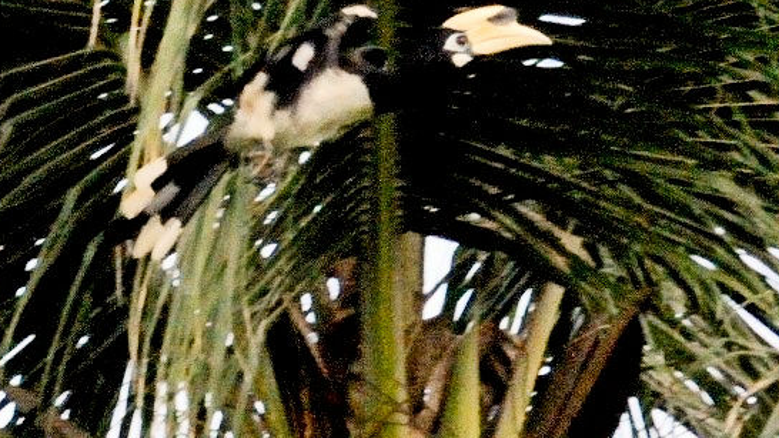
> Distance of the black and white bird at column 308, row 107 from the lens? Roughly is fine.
330 centimetres.
